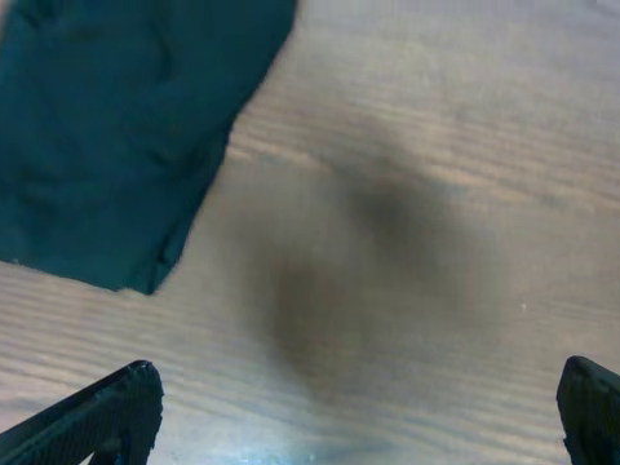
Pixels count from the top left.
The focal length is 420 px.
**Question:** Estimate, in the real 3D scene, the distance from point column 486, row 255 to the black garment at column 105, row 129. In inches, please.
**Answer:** From point column 486, row 255 to the black garment at column 105, row 129 it is 10.9 in.

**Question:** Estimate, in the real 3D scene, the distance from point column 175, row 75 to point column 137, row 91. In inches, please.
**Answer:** From point column 175, row 75 to point column 137, row 91 it is 1.2 in.

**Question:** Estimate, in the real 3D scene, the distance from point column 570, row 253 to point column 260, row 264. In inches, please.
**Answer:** From point column 570, row 253 to point column 260, row 264 it is 8.9 in.

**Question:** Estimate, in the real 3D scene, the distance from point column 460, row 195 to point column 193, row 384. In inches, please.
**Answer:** From point column 460, row 195 to point column 193, row 384 it is 9.0 in.

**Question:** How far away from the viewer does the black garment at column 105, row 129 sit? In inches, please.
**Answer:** The camera is separated from the black garment at column 105, row 129 by 11.6 in.

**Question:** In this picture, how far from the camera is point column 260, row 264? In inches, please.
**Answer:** From the viewpoint of this photo, point column 260, row 264 is 11.7 in away.

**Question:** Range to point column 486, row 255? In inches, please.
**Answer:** The range from the camera to point column 486, row 255 is 11.5 in.

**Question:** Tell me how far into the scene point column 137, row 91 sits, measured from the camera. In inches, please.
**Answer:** The distance between the camera and point column 137, row 91 comes out to 12.2 in.

